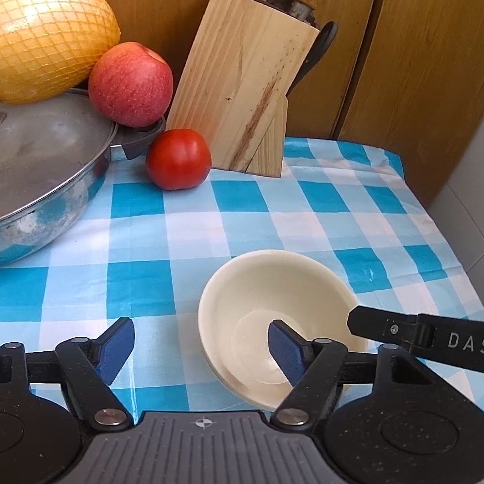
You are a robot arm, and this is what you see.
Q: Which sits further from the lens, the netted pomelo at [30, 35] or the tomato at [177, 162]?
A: the tomato
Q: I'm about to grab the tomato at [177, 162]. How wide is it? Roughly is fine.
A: 7cm
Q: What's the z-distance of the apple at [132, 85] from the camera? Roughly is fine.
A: 23cm
